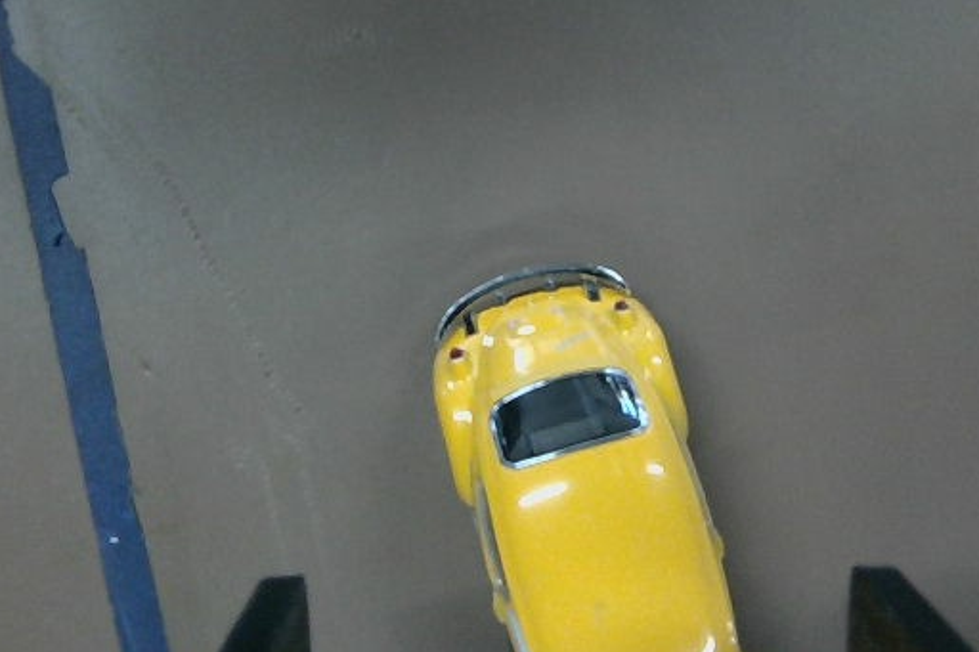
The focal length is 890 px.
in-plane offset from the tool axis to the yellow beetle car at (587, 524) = right by 0.2 centimetres, then up by 1.5 centimetres
